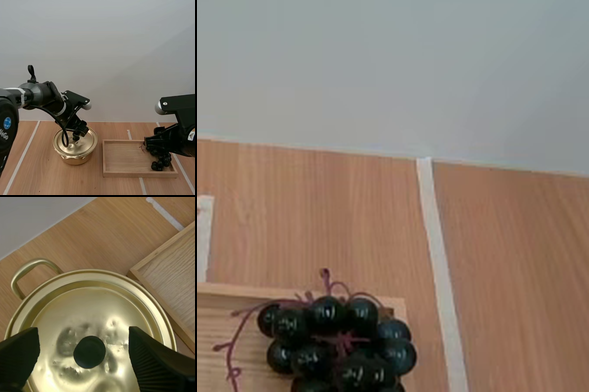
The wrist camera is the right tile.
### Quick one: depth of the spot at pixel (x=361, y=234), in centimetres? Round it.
approximately 48 centimetres

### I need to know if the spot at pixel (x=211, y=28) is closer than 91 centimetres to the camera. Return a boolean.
true

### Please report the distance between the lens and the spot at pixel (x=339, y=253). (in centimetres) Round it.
approximately 46 centimetres

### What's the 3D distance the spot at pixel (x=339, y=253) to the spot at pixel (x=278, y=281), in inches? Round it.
approximately 2 inches

